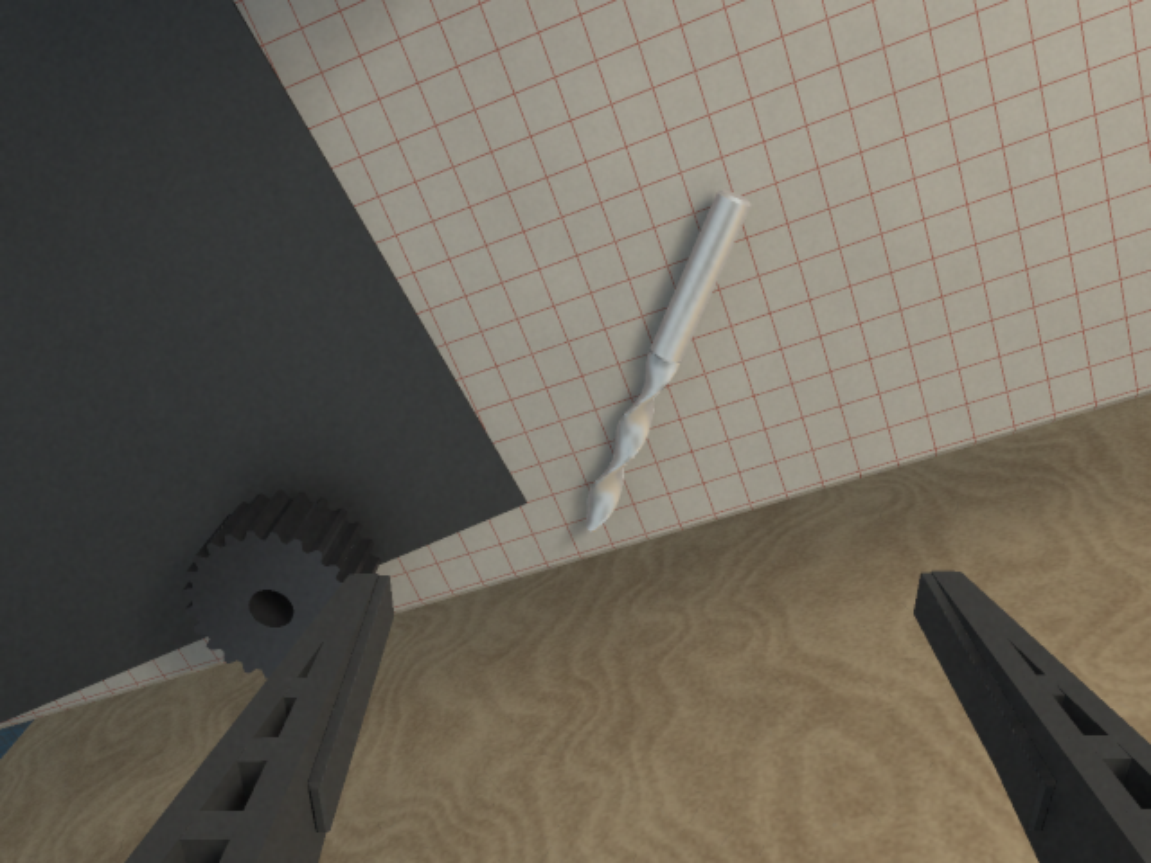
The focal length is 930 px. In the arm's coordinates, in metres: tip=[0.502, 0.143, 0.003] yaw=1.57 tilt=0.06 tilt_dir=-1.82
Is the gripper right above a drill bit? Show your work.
Drill bit: at (669, 344)
Spot straight below the gripper: (649, 403)
Error right in the image ≈ 0.004 m
Error up in the image ≈ 0.014 m
Image right, in the arm's axes = (cos(yaw), sin(yaw)) = (cos(1.57), sin(1.57)) = (0.001, 1.000)
Image up, in the arm's axes = (-sin(yaw), cos(yaw)) = (-1.000, 0.001)
Move = error right * image right + error up * image up = 0.004 * (0.001, 1.000) + 0.014 * (-1.000, 0.001) = (-0.014, 0.004) m
Goal = tip + move = (0.502, 0.143) + (-0.014, 0.004) = (0.488, 0.147) m
Distance to move = sqrt((-0.014)^2 + 0.004^2) = 0.015 m
Lined up (within 0.02 m)? 0.015 < 0.02, so yes
